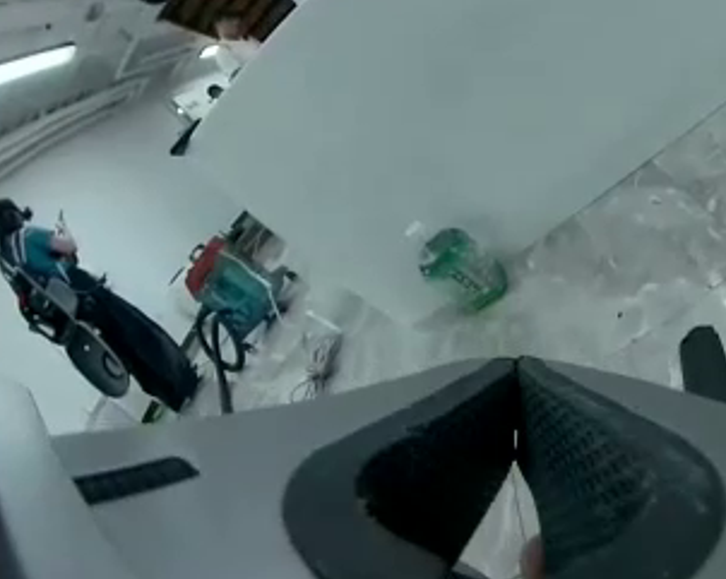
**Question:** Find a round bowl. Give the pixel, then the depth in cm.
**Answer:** There isn't a round bowl in this view.

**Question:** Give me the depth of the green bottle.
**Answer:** 60.1 centimeters

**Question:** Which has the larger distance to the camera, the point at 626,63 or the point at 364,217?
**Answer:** the point at 364,217

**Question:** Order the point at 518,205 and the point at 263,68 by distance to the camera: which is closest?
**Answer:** the point at 263,68

